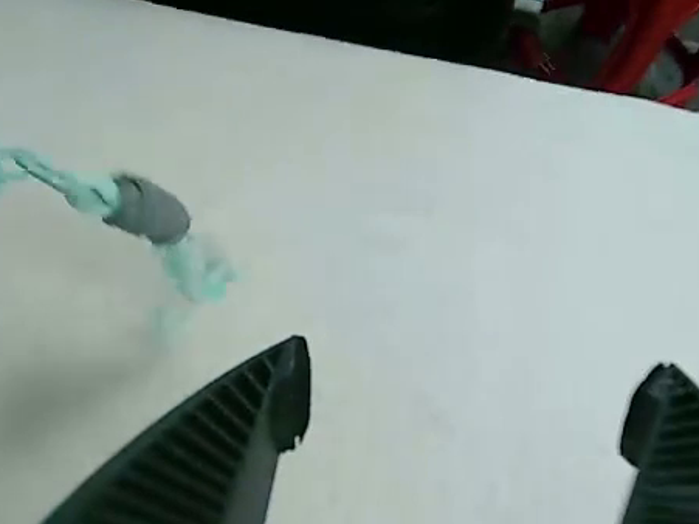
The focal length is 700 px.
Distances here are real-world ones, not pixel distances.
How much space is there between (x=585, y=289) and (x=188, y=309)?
0.208 meters

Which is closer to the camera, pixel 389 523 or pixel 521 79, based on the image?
pixel 389 523

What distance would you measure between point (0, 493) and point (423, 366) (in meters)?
0.192

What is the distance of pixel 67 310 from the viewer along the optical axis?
13.26 inches

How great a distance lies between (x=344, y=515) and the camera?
305 millimetres

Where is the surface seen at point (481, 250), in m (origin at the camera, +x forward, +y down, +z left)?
(0.379, -0.006, -0.072)

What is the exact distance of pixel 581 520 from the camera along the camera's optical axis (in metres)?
0.314

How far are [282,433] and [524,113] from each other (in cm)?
35.2

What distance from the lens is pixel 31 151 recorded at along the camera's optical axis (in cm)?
37.7

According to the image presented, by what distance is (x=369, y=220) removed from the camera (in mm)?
379

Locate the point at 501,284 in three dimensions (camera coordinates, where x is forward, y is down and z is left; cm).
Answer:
(37.0, 1.2, -8.1)

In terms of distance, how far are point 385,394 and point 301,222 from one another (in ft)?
0.339

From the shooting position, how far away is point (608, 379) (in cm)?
35.0

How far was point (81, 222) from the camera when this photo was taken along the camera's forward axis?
0.360 meters

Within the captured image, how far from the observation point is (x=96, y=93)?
0.400m

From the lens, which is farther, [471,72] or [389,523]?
[471,72]

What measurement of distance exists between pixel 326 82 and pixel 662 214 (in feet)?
0.701

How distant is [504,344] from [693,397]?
24.2cm

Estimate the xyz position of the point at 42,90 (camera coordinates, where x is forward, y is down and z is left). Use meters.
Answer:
(0.398, -0.096, 0.173)

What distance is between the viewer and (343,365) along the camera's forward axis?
1.108ft
